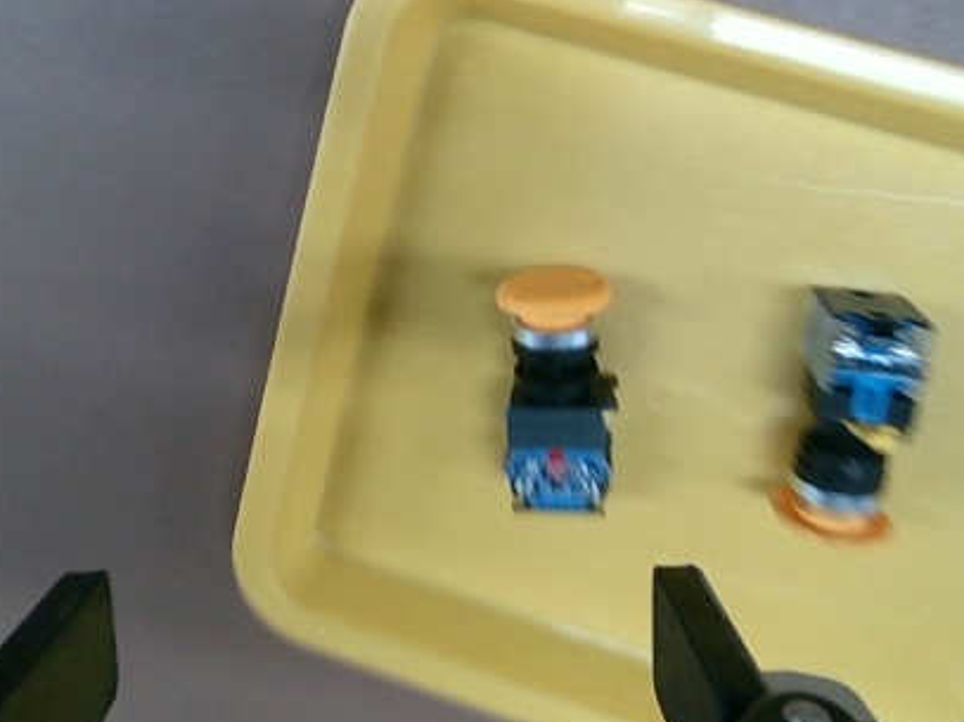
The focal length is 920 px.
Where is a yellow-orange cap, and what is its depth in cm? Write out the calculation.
Position in the image: (557, 299)
Opposite edges: (496, 299), (609, 299)
Span in the image = 609 - 496 = 113 px
Real span ~ 3.7 cm
Depth = focal length * real span / span in the image = 920 * 3.7 / 113 = 30.1 cm
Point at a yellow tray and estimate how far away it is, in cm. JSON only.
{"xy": [536, 110], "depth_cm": 31.4}
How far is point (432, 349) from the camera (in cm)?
34.2
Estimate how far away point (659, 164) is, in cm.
31.0
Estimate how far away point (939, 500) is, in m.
0.32
